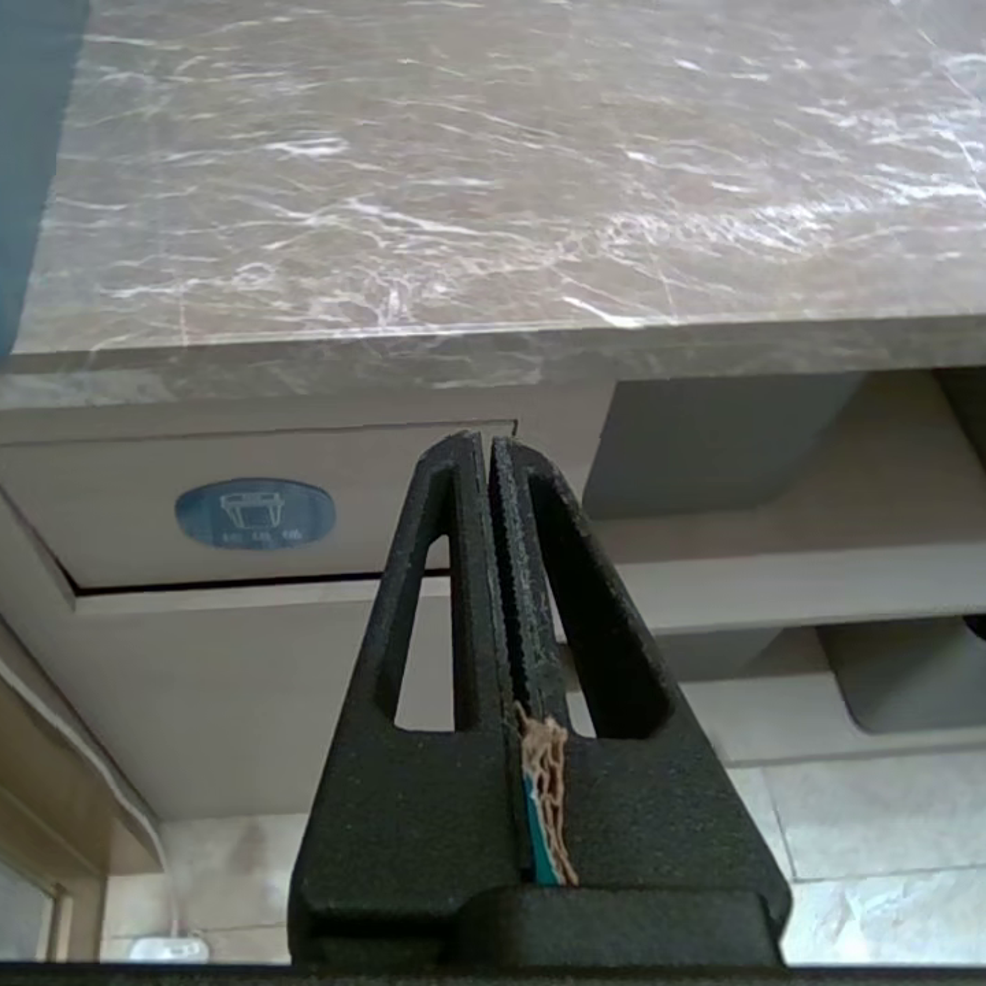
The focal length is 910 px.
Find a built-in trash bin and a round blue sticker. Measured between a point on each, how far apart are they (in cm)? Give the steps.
Built-in trash bin: at (945, 673), depth ~ 97.1 cm
Round blue sticker: at (245, 515), depth ~ 58.7 cm
Difference across the image ~ 71.0 cm
Depth difference = 97.1 - 58.7 = 38.4 cm
Total distance = sqrt(difference across the image**2 + depth difference**2) = sqrt(71.0**2 + 38.4**2) = 80.7 cm
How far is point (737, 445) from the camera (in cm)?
75.5
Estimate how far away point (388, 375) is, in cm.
41.8
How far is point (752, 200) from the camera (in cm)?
45.4
